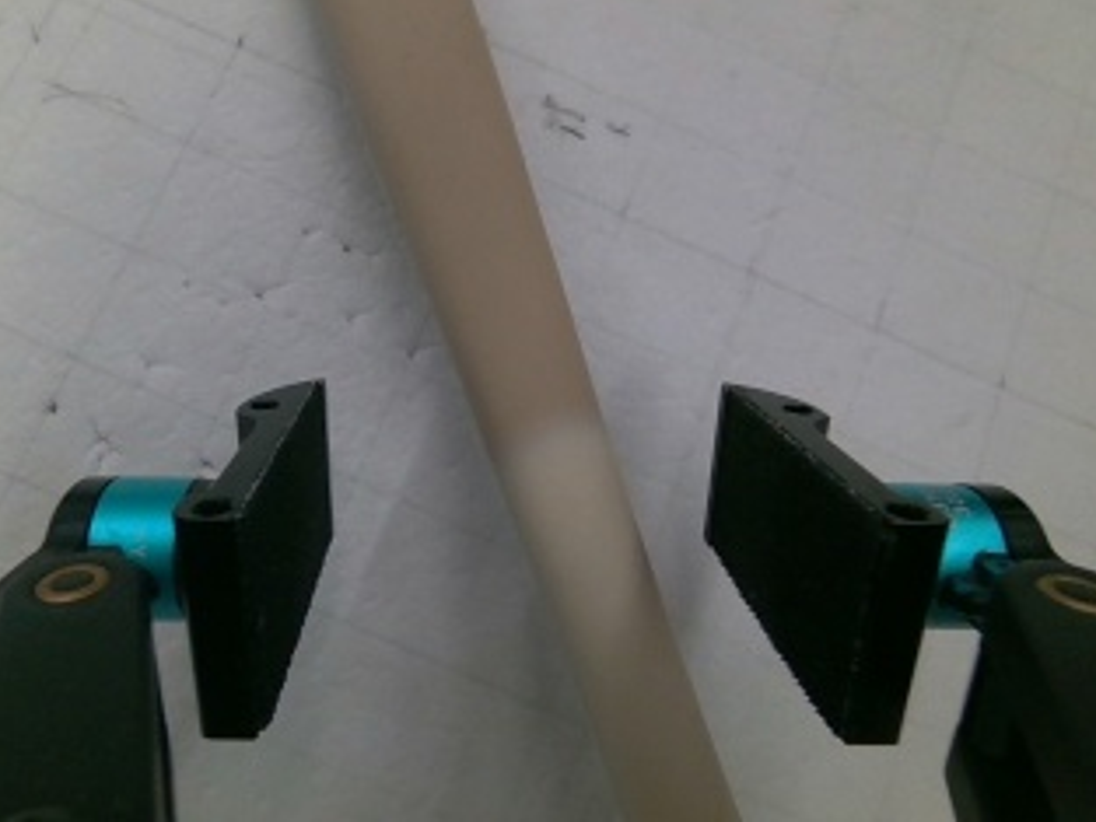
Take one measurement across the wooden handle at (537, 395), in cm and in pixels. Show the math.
True size ≈ 1.4 cm
Edge pixels: (479, 416), (587, 378)
Size in pixels = √((587 - 479)² + (416 - 378)²) = 114 px
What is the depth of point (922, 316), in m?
0.130
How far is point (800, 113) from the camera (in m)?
0.133
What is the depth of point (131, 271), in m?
0.119
